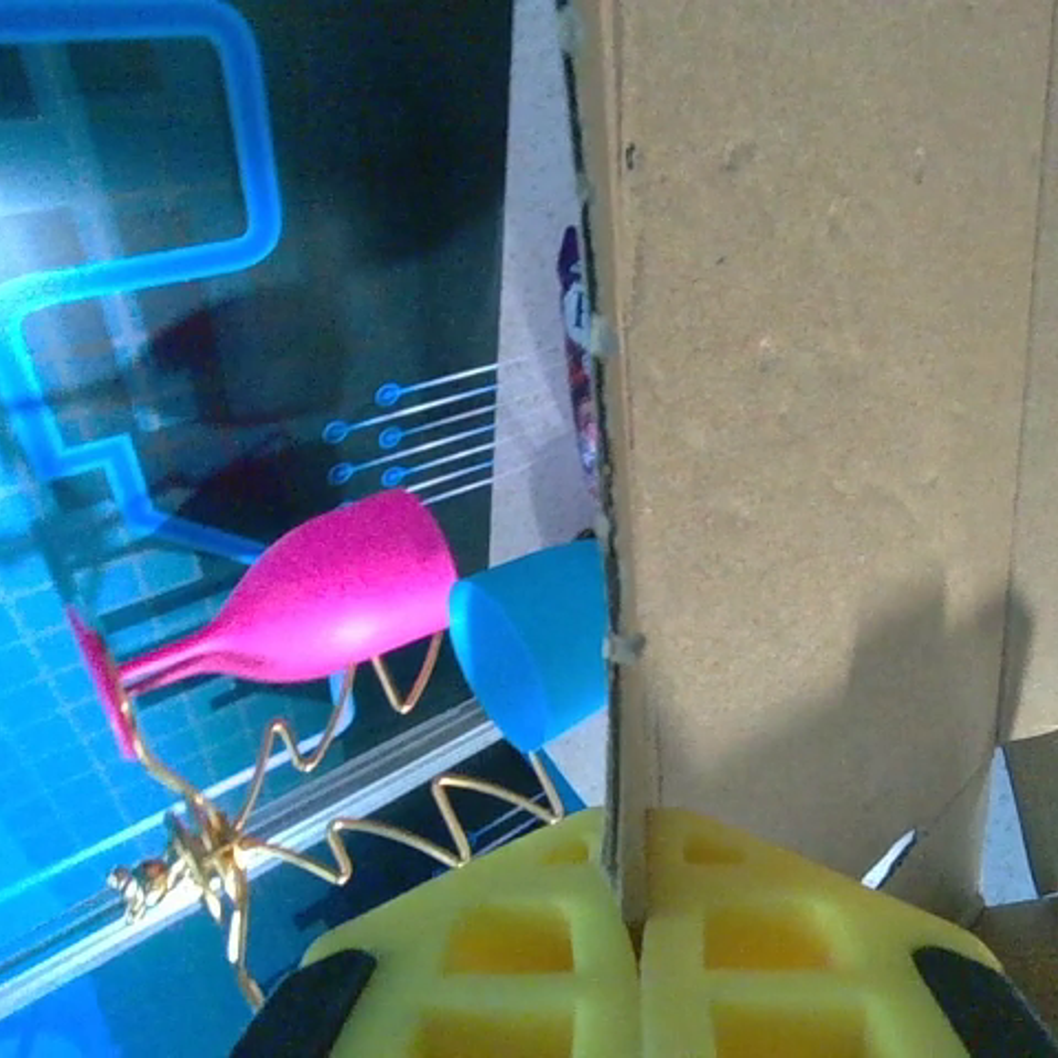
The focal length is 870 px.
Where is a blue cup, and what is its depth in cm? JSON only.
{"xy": [530, 616], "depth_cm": 35.4}
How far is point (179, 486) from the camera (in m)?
0.533
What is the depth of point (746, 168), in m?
0.099
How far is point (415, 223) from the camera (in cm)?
51.8
